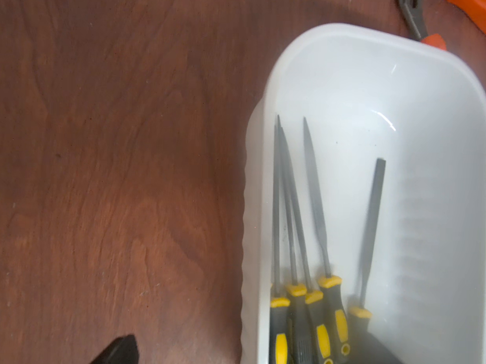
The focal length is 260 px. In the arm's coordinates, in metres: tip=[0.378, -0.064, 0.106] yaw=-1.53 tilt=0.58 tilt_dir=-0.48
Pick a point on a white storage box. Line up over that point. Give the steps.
White storage box: at (389, 97)
Going straight down, the gripper lands at: (206, 268)
Gap right in the picture: about 0.149 m
Gap up in the picture: about 0.125 m
Picture right, in the arm's axes = (cos(yaw), sin(yaw)) = (cos(-1.53), sin(-1.53)) = (0.041, -0.999)
Picture up, in the arm's axes = (-sin(yaw), cos(yaw)) = (0.999, 0.041)
Move = gap right * picture right + gap up * picture up = 0.149 * (0.041, -0.999) + 0.125 * (0.999, 0.041) = (0.131, -0.144) m
New position = tip + move = (0.378, -0.064) + (0.131, -0.144) = (0.509, -0.208) m
Length of the move = sqrt(0.131^2 + (-0.144)^2) = 0.195 m
Lined up before the move (within 0.02 m)? 0.195 >= 0.02, so no
